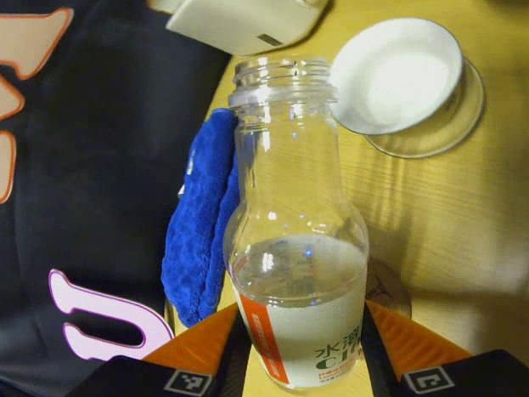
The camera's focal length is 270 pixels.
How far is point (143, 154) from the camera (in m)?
0.41
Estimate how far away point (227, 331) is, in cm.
10.3
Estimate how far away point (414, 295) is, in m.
0.15
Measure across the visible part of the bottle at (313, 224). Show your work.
Actual size ≈ 5.0 cm
Edges: (228, 224), (364, 224)
Apparent size = 364 − 228 = 136 px
